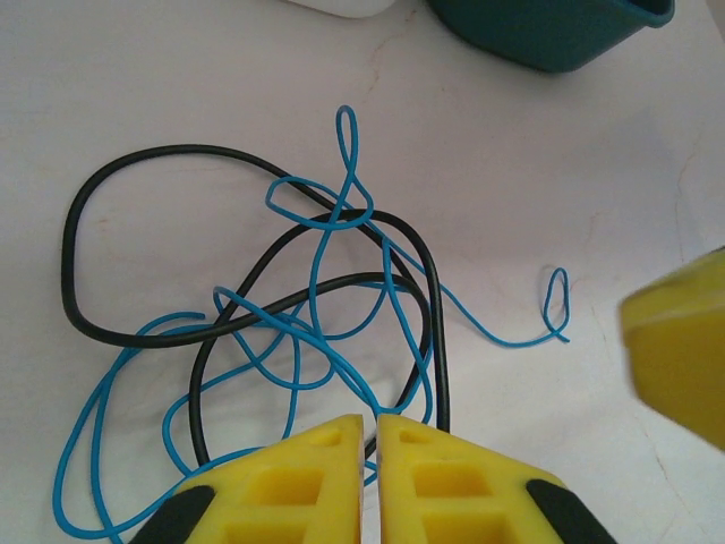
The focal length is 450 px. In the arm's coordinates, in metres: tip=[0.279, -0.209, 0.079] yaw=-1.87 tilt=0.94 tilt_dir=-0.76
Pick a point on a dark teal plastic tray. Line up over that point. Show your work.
Dark teal plastic tray: at (545, 34)
Spot straight below the gripper: (269, 439)
Gap right in the image ≈ 0.135 m
Gap up in the image ≈ 0.214 m
Image right, in the arm's axes = (cos(yaw), sin(yaw)) = (cos(-1.87), sin(-1.87)) = (-0.295, -0.956)
Image up, in the arm's axes = (-sin(yaw), cos(yaw)) = (0.956, -0.295)
Move = gap right × image right + gap up × image up = 0.135 × (-0.295, -0.956) + 0.214 × (0.956, -0.295) = (0.165, -0.192) m
New position = tip + move = (0.279, -0.209) + (0.165, -0.192) = (0.444, -0.401) m
Length of the move = √(0.165² + (-0.192)²) = 0.253 m
Lined up before moving (within 0.02 m)? 0.253 ≥ 0.02, so no
